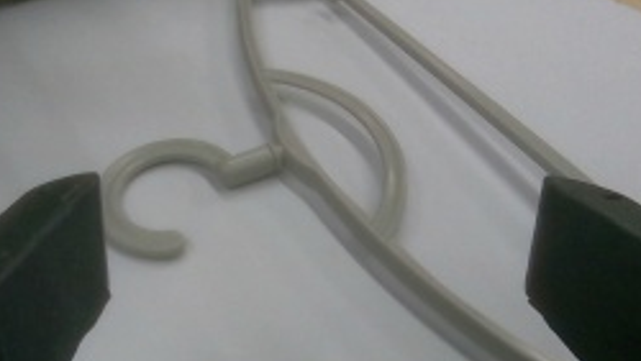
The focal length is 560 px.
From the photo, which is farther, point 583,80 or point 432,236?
point 583,80

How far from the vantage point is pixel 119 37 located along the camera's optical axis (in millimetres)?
318

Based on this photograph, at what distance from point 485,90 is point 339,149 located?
0.324 ft

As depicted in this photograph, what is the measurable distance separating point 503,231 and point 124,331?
0.16 m

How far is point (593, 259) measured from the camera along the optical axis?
0.09 m

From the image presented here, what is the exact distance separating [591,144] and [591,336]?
0.23 metres

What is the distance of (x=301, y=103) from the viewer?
0.948 ft

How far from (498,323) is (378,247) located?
0.05 metres

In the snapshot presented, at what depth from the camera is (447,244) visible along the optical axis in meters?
0.23

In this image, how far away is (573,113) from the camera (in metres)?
0.30

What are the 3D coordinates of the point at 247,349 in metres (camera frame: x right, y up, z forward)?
(-0.025, -0.058, 0.191)

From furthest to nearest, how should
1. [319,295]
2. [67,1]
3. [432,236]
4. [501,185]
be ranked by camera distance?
[67,1] > [501,185] > [432,236] > [319,295]

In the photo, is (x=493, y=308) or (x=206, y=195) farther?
(x=206, y=195)

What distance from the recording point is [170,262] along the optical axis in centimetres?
21.2

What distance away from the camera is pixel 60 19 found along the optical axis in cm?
32.6

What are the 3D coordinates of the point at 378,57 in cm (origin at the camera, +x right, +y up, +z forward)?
(3.3, 7.1, 32.6)

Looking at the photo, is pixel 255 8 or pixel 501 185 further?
pixel 255 8

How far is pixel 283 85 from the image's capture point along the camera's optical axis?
0.30m

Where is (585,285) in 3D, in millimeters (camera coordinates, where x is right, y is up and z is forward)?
(40, -16, 89)

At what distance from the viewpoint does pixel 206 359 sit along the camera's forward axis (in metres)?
0.19

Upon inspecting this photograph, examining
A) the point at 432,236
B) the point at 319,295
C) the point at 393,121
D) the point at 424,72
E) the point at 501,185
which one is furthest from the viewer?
the point at 424,72

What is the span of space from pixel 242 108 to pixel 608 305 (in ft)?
0.72
